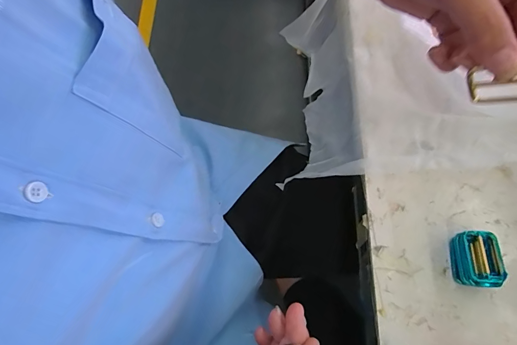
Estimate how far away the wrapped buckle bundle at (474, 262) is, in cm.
29.5
